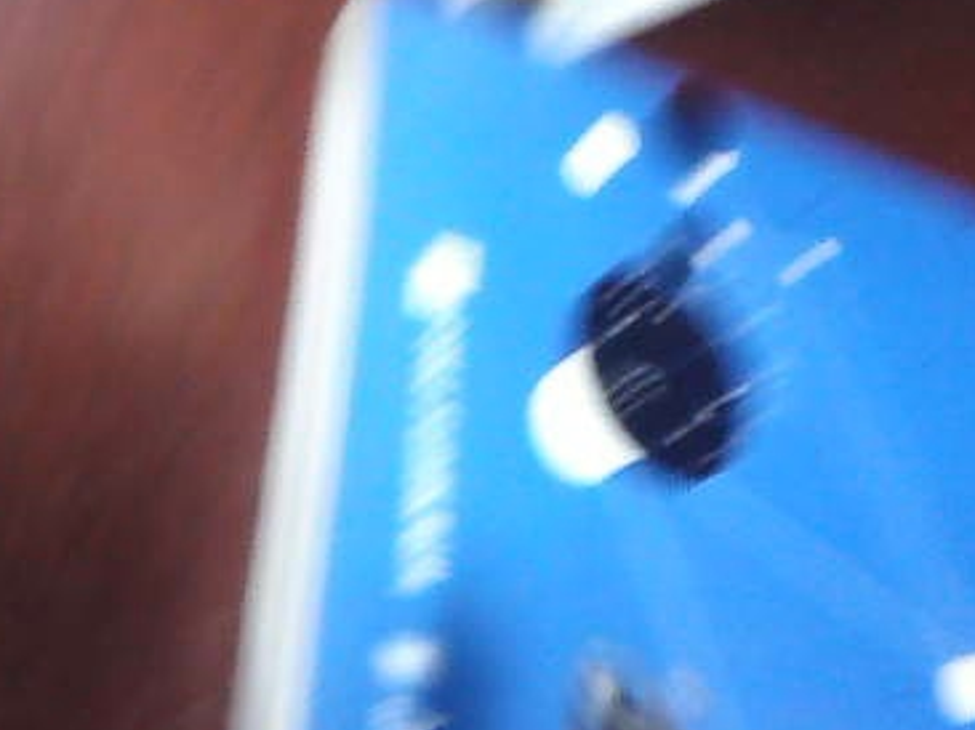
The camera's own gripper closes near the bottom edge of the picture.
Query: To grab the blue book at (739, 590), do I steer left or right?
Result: The answer is right.
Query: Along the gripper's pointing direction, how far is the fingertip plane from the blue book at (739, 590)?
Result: About 5.8 cm, forward only.
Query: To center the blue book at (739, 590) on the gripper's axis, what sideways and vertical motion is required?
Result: It's 6.0 cm to the right and 4.6 cm down in the gripper's frame.
